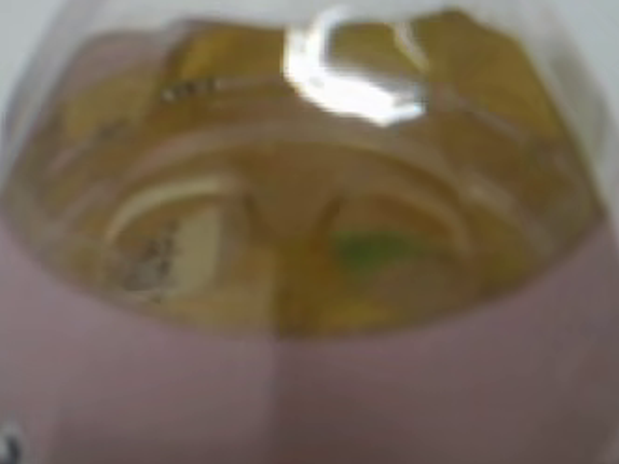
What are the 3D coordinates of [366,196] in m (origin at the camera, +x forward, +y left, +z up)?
(0.316, -0.020, 0.012)

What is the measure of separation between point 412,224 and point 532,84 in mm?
71

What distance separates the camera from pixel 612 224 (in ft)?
0.939

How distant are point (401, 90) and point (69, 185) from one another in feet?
0.440

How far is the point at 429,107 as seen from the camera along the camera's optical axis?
1.095 ft

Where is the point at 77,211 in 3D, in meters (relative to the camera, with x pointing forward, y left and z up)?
(0.347, 0.088, 0.008)

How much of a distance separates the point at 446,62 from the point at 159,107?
4.59 inches

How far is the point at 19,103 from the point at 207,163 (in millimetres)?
113

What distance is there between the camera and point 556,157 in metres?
0.305

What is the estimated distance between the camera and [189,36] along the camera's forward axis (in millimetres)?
396

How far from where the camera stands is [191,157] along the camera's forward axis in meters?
0.348

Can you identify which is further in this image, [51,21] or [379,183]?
[51,21]

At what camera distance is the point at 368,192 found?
31.7cm

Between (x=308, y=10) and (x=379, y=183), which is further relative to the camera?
(x=308, y=10)

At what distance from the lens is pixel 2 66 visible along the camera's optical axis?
16.79 inches

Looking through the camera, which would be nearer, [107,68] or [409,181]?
[409,181]

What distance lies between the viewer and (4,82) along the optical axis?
1.370 ft

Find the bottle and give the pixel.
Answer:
[306,315]
